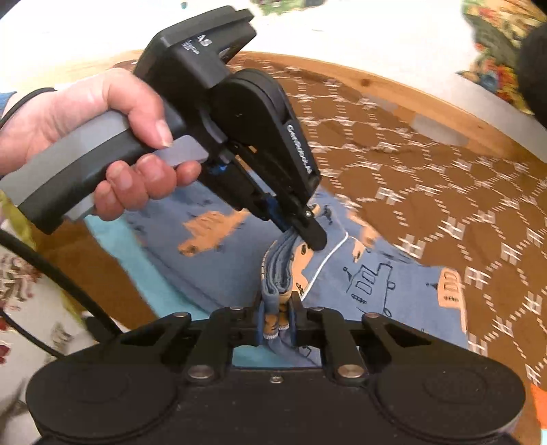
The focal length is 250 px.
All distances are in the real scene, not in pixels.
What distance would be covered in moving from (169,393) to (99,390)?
0.057 ft

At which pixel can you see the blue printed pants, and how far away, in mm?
(383, 284), 230 mm

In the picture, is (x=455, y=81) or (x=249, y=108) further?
(x=455, y=81)

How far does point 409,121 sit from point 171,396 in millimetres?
609

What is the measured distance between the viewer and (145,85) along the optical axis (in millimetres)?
102

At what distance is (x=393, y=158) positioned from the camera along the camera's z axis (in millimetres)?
408

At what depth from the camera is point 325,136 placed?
42.8 cm

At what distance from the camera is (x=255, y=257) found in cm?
23.2

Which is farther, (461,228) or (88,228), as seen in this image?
(461,228)

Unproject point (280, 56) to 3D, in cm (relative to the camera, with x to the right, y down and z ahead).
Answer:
(0.8, -45.3, 52.5)

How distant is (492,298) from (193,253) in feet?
1.102

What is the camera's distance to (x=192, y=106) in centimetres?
12.3

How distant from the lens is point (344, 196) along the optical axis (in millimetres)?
321

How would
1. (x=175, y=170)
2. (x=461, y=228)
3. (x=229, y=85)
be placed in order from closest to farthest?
(x=229, y=85)
(x=175, y=170)
(x=461, y=228)

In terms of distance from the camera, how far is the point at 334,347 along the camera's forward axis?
0.220 feet

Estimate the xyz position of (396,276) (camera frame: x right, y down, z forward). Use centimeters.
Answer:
(12.1, 4.0, 23.9)

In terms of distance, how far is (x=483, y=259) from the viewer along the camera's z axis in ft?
0.807

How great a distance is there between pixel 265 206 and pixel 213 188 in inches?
1.79
